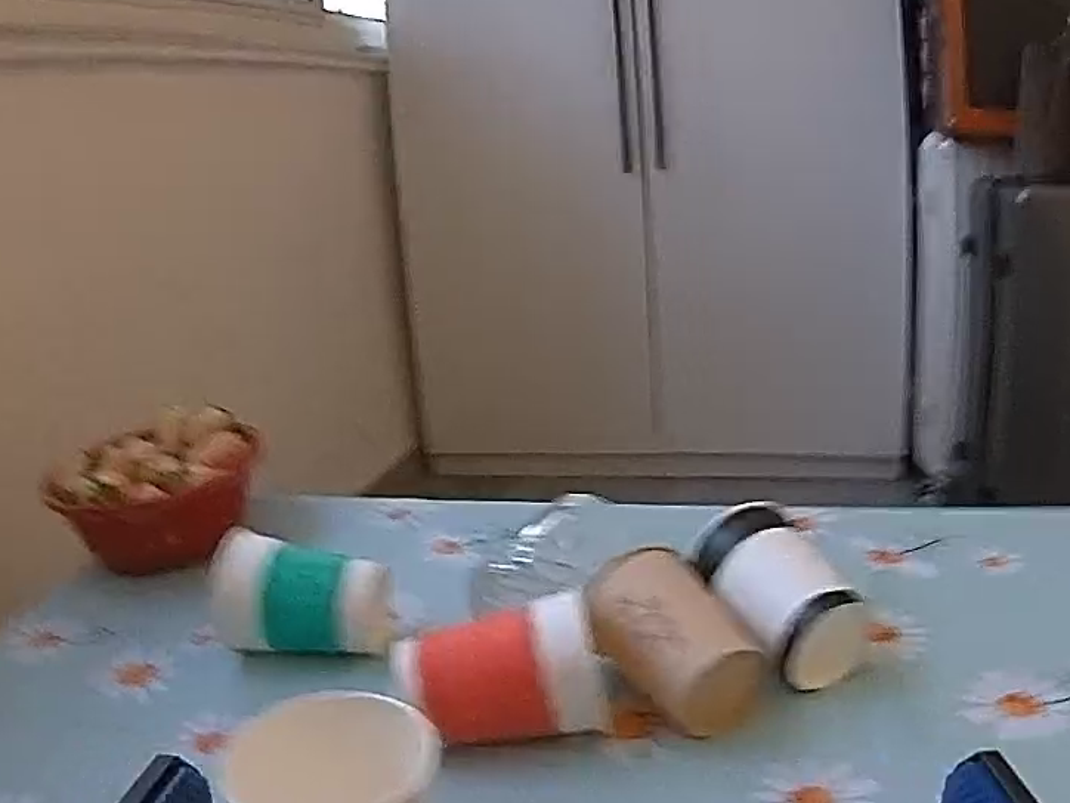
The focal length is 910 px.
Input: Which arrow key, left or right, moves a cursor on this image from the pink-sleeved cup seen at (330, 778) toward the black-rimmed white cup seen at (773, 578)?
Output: right
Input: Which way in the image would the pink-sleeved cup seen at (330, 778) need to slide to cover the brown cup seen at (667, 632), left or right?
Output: right
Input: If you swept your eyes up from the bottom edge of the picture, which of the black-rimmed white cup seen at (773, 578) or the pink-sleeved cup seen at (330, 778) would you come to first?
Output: the pink-sleeved cup
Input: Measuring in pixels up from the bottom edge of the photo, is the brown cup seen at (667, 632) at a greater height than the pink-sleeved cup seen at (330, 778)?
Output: yes
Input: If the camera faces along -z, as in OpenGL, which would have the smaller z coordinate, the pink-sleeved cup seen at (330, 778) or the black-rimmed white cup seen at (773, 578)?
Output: the black-rimmed white cup
